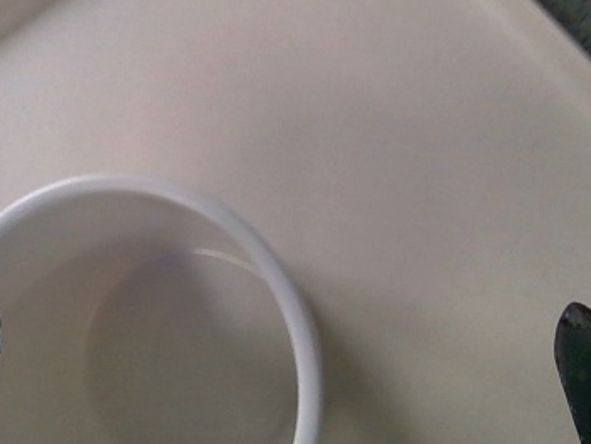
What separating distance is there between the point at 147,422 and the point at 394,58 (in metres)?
0.152

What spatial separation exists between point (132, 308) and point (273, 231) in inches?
2.19

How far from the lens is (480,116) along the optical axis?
0.234 meters

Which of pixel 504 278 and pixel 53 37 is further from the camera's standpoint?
pixel 53 37

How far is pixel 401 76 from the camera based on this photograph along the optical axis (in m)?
0.238

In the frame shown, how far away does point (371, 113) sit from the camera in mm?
237

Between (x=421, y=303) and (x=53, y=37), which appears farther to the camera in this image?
(x=53, y=37)

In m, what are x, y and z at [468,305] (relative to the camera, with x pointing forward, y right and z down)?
(0.224, 0.055, 0.026)

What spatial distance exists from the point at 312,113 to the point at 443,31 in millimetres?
55

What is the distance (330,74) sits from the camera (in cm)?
24.1

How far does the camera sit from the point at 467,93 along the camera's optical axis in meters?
0.236

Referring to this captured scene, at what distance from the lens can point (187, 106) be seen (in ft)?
0.795

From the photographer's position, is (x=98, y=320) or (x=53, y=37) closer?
(x=98, y=320)

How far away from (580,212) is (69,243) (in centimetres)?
16.0

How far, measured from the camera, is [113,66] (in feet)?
0.810

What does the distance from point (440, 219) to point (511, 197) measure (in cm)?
2.4

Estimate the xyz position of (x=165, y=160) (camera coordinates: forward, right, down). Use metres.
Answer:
(0.239, -0.047, -0.022)

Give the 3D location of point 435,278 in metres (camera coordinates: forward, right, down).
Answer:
(0.226, 0.045, 0.018)

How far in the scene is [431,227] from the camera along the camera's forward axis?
229mm

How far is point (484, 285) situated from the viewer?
0.225 meters

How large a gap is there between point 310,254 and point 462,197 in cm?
5.4
